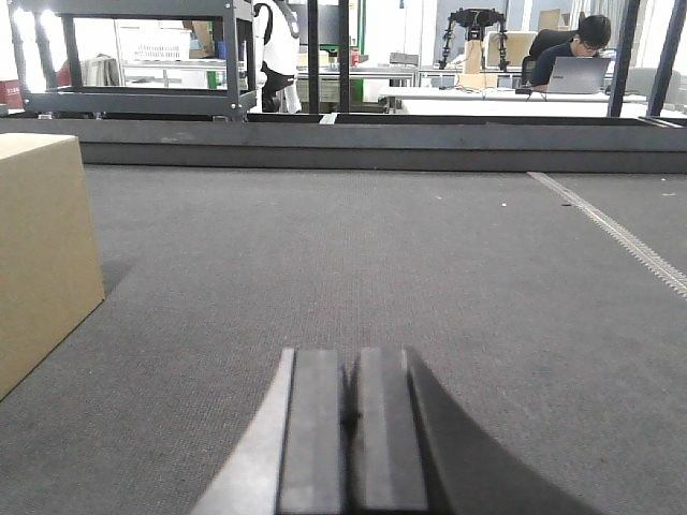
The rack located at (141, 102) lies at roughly 160.4 centimeters from the camera.
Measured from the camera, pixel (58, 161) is 43.1 centimeters away.
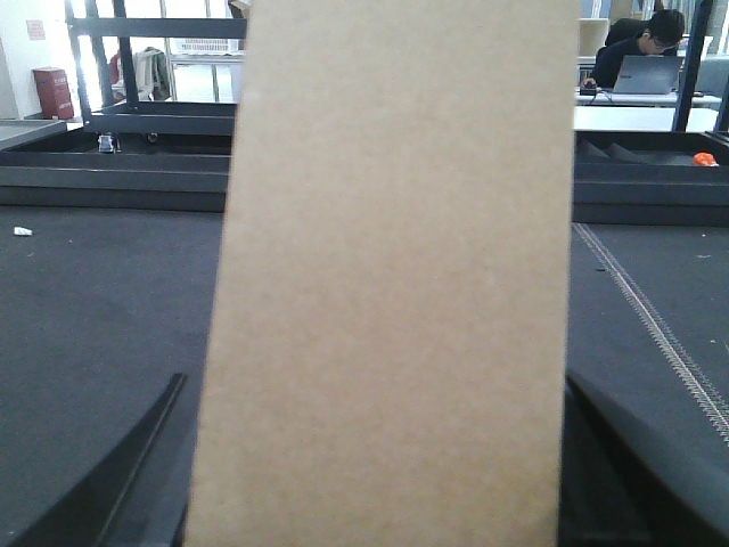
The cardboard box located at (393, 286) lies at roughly 8.9 centimeters from the camera.
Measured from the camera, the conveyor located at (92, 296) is 80.4 centimeters away.
